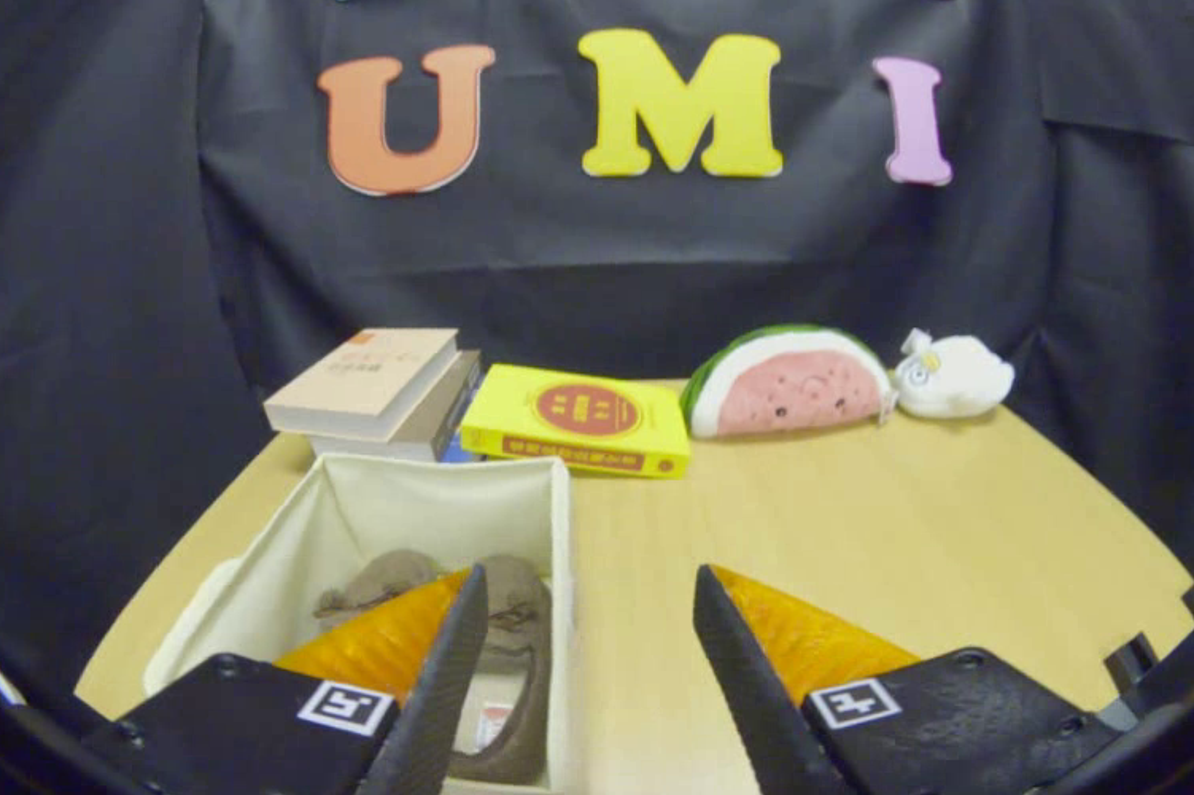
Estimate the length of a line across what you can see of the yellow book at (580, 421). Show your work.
True size ≈ 25.8 cm
Opposite edges: (469, 406), (687, 437)
Size in pixels = √((687 − 469)² + (437 − 406)²) = 220 px
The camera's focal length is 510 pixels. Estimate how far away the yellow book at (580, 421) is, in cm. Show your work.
Depth = focal length × true size / size in pixels = 510 × 25.8 / 220 = 59.8 cm
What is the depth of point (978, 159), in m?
0.788
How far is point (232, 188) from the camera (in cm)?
76.2
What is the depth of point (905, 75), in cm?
73.4
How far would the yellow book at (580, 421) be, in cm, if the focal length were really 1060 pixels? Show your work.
Depth = focal length × true size / size in pixels = 1060 × 25.8 / 220 = 124.3 cm
